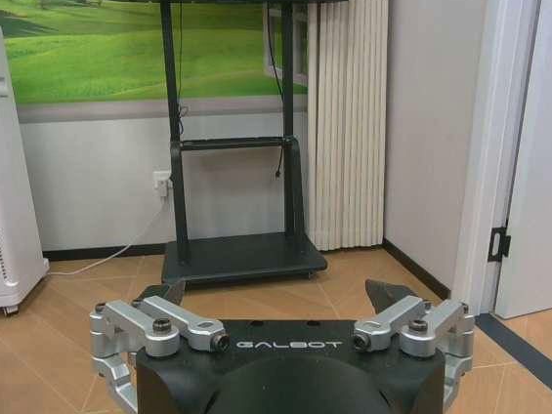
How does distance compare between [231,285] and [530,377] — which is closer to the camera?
[530,377]

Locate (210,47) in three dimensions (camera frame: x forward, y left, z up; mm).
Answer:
(1693, 296, 722)

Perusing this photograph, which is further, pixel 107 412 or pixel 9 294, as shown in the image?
pixel 9 294

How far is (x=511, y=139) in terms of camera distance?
48.44 inches

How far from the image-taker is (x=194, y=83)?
172.7cm

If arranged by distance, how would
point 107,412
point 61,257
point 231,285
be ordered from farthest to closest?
point 61,257
point 231,285
point 107,412

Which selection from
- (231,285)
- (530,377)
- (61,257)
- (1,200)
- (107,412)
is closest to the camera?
(107,412)

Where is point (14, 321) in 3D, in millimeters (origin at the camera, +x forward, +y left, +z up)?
(1352, 961, -422)

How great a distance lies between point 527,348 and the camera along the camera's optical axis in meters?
1.25

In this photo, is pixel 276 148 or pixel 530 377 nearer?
pixel 530 377

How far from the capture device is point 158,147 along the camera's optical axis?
178.1 cm

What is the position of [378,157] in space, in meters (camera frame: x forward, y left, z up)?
(1.834, -0.485, 0.235)

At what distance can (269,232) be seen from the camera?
1.98 m

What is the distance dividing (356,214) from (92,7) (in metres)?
1.51

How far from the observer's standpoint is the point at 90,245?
1858 mm

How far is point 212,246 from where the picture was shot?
1800mm

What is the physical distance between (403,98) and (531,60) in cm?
56.2

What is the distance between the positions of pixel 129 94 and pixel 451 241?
4.874 feet

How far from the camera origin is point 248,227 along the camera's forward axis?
6.476 ft

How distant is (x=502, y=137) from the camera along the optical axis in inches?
48.16

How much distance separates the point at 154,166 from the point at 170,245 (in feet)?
1.27

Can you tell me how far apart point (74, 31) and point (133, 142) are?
0.52 m

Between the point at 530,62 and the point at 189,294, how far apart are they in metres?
1.42
